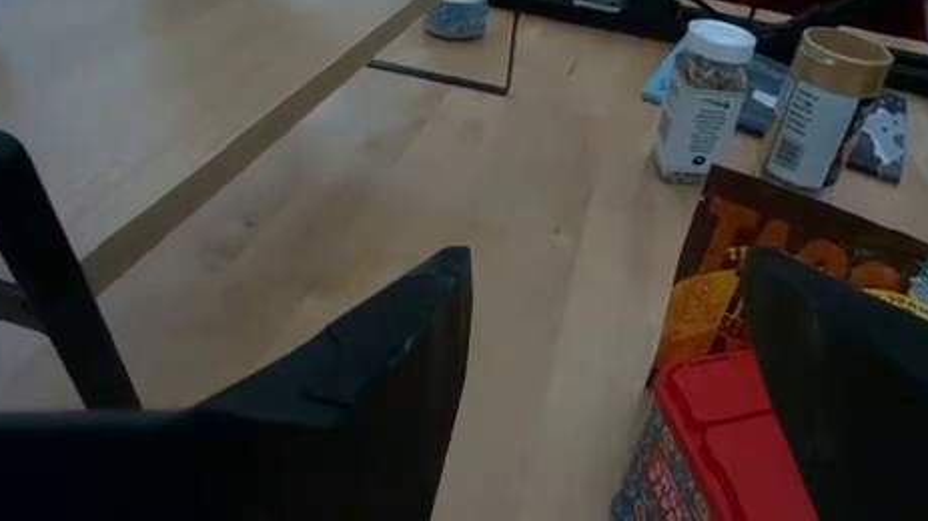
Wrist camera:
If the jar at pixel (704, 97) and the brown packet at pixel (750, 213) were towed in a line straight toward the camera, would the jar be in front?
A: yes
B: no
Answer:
B: no
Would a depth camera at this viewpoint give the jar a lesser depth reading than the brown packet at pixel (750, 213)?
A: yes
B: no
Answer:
B: no
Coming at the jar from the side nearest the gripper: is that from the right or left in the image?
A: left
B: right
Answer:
A: left
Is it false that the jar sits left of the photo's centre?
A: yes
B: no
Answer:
A: yes
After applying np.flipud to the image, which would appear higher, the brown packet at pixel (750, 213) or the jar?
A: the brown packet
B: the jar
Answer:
A: the brown packet
